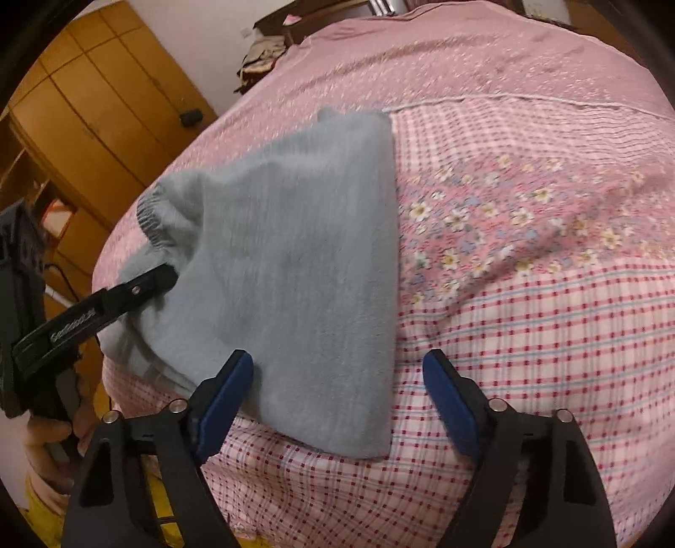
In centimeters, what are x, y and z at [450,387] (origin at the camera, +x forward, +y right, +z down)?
(7.8, 4.0, 3.6)

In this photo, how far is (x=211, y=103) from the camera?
1903 mm

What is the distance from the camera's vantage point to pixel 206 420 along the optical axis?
0.064m

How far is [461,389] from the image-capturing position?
7.5 cm

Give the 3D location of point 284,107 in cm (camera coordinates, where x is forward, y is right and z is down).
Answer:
(27.6, -6.5, -22.6)

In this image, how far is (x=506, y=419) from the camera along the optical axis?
5.8cm

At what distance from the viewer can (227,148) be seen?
291mm

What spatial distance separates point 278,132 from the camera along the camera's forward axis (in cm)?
23.6

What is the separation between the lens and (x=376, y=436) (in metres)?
0.086

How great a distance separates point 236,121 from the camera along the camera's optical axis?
35.5 centimetres

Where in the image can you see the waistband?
[150,211]

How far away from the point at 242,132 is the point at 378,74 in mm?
197

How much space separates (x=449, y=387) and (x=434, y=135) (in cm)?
12.9

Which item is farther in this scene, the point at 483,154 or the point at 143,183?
the point at 143,183

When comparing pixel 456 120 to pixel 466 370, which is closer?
pixel 466 370

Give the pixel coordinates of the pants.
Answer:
(295,236)

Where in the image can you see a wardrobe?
(97, 97)

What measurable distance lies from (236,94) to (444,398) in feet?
8.827

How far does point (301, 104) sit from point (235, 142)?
10.0cm

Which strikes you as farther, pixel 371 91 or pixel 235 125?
pixel 235 125
